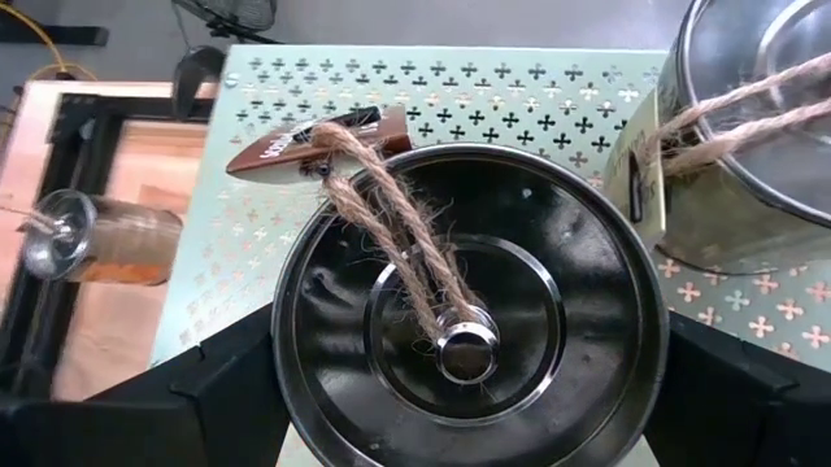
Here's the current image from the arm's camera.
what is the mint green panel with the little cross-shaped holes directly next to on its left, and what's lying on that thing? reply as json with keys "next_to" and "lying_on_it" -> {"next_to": "wooden surface with a black frame", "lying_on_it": "small clear jar"}
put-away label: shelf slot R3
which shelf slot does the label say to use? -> slot R3
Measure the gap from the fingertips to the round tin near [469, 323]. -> 26 millimetres
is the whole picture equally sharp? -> no, the middle is fairly sharp but the left side looks blurry.
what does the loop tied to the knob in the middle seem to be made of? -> rough natural twine, like jute
